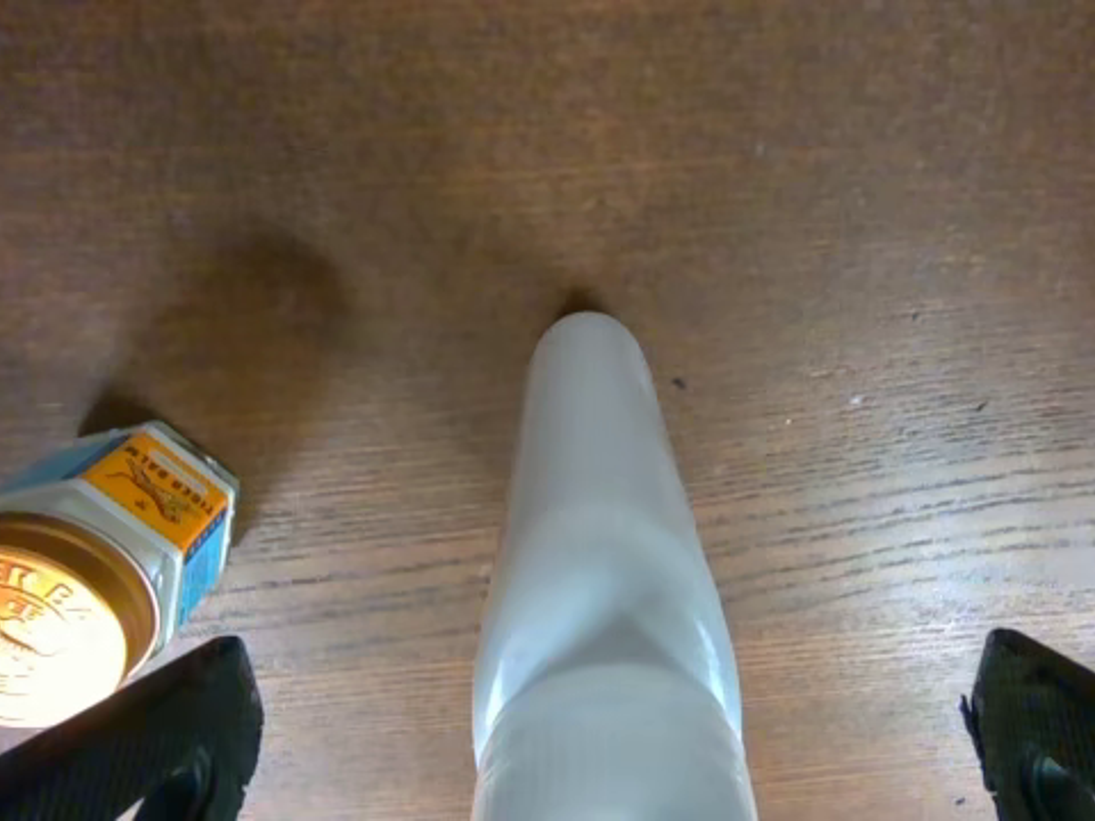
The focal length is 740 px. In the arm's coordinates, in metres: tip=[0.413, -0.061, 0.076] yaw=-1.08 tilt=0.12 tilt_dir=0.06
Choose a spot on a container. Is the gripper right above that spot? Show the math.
Container: pixel (51, 594)
Going straight down, the gripper lands at: (602, 430)
Offset right in the picture: about -0.094 m
Offset up in the picture: about -0.009 m
Picture right, in the arm's axes = (cos(yaw), sin(yaw)) = (cos(-1.08), sin(-1.08)) = (0.471, -0.882)
Picture up, in the arm's axes = (-sin(yaw), cos(yaw)) = (0.882, 0.471)
Move = offset right * picture right + offset up * picture up = -0.094 * (0.471, -0.882) + (-0.009) * (0.882, 0.471) = (-0.052, 0.079) m
New position = tip + move = (0.413, -0.061) + (-0.052, 0.079) = (0.361, 0.018) m
Distance to move = sqrt((-0.052)^2 + 0.079^2) = 0.095 m
Lined up (within 0.02 m)? 0.095 >= 0.02, so no
